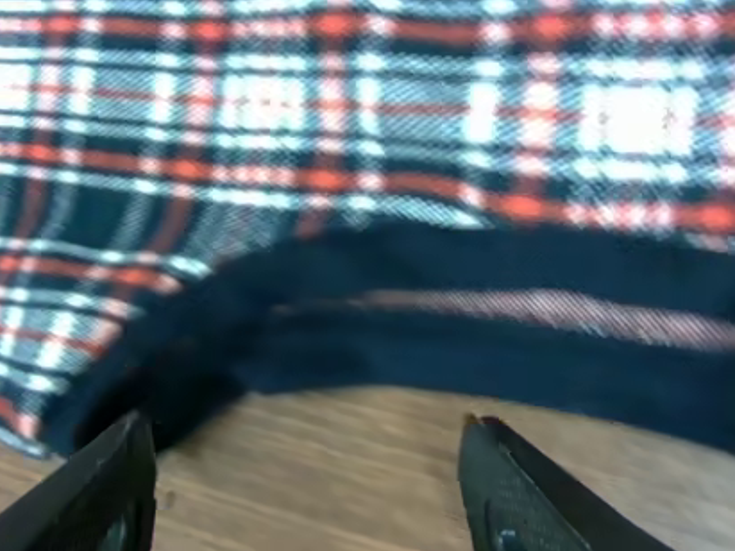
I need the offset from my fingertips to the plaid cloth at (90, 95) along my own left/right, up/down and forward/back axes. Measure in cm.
Left: 6.9 centimeters / up: 3.6 centimeters / forward: 9.8 centimeters.

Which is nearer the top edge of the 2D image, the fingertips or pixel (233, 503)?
The fingertips.

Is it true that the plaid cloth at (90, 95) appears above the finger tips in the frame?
Yes.

